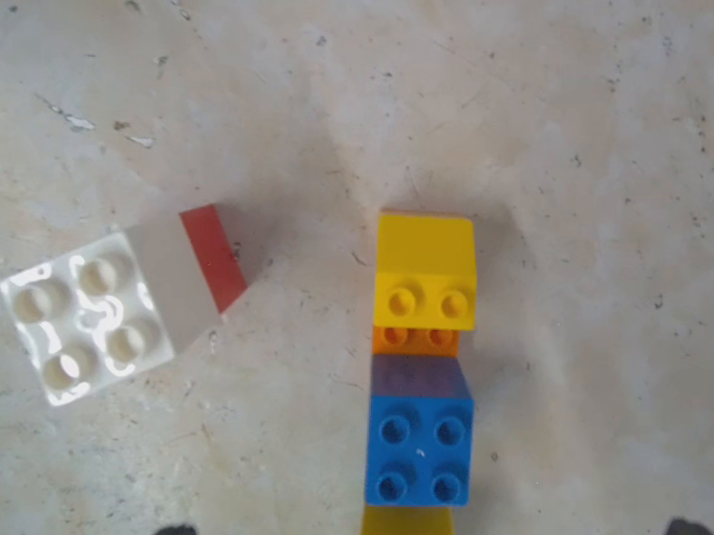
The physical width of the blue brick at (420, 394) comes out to 3.0 cm.
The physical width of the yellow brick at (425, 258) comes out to 3.0 cm.
